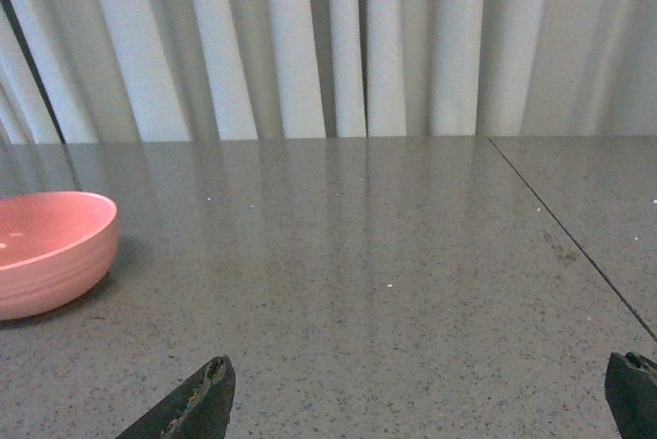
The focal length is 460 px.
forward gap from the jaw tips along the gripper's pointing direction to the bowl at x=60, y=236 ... 27.2 centimeters
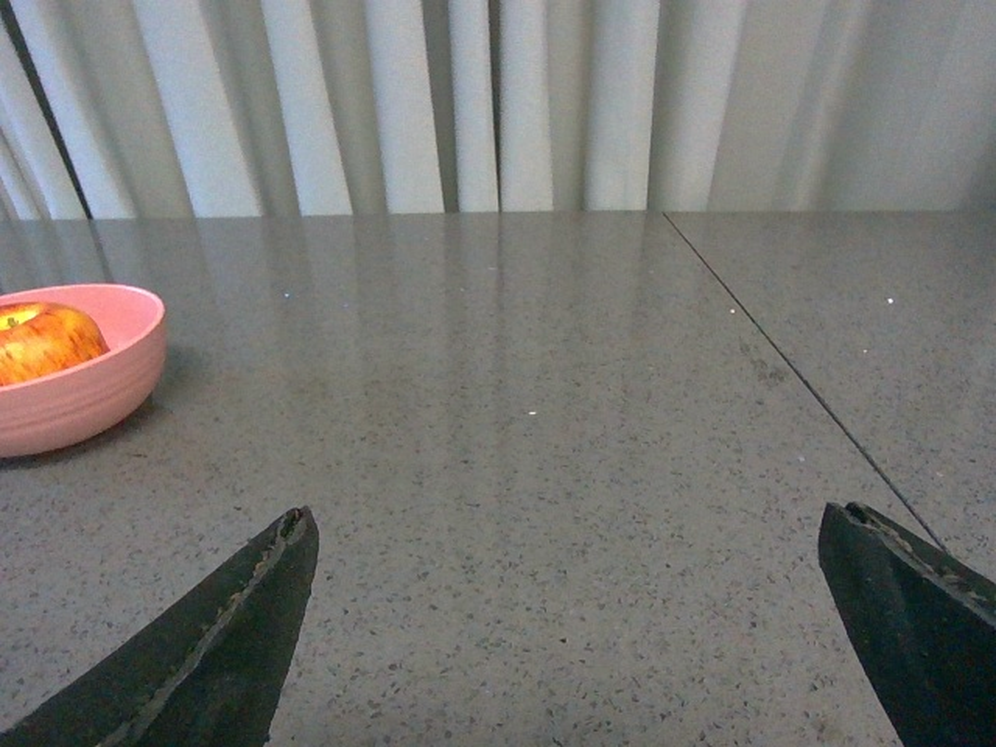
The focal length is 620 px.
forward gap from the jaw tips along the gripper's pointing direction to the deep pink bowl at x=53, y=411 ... 16.5 centimeters
